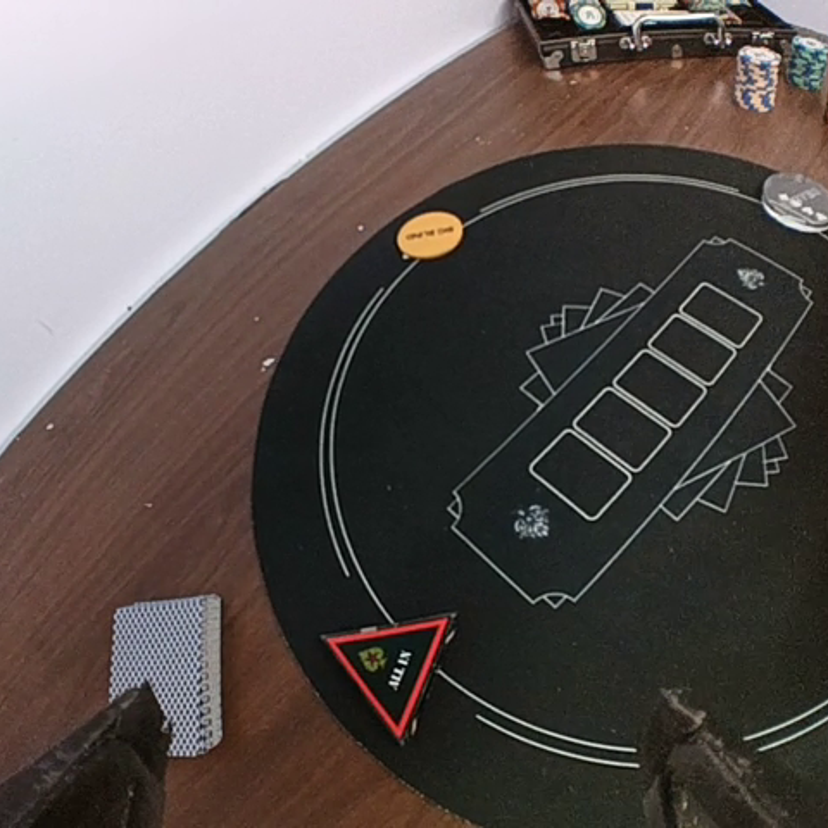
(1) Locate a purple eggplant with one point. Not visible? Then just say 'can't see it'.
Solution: can't see it
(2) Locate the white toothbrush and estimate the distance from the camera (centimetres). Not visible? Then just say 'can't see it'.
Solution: can't see it
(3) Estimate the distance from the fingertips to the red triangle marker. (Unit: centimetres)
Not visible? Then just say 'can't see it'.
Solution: around 18.2 centimetres
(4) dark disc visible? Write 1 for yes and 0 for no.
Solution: 1
